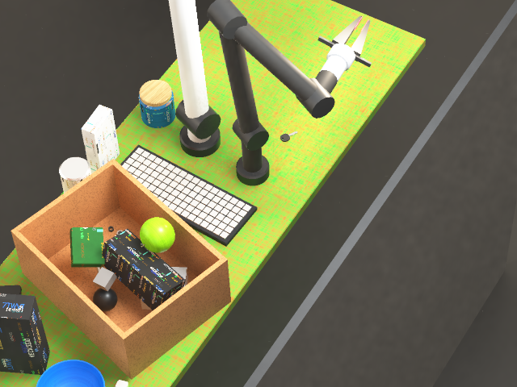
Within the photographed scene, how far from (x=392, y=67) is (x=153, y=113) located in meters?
0.636

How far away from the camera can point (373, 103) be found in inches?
153.39

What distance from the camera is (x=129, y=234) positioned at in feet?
11.531

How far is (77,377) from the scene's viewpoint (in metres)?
3.423

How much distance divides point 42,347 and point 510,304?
5.450ft

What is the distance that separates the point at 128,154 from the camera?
3.822 m

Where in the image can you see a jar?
(157, 104)

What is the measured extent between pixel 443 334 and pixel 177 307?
1089 mm

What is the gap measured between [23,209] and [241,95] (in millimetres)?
1511

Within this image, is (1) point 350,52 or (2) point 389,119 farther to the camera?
(2) point 389,119

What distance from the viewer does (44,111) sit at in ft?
16.550

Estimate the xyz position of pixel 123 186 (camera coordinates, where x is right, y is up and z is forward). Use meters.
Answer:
(-0.316, 0.016, 3.615)

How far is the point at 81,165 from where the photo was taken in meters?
3.665

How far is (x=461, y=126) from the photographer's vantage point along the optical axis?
135.71 inches

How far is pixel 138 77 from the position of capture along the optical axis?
512.1 cm

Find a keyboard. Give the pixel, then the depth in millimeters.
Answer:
[190,196], 3716 millimeters

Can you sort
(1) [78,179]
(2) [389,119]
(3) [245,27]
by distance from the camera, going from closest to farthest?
(3) [245,27]
(1) [78,179]
(2) [389,119]

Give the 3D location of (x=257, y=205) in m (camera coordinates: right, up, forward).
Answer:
(-0.003, -0.028, 3.714)

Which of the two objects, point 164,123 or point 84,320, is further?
point 164,123
